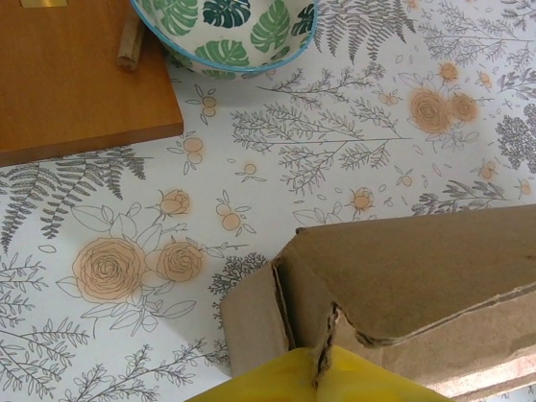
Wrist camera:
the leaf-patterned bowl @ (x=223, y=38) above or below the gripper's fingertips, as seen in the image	above
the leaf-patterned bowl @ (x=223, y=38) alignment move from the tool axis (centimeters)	left 7 and up 8
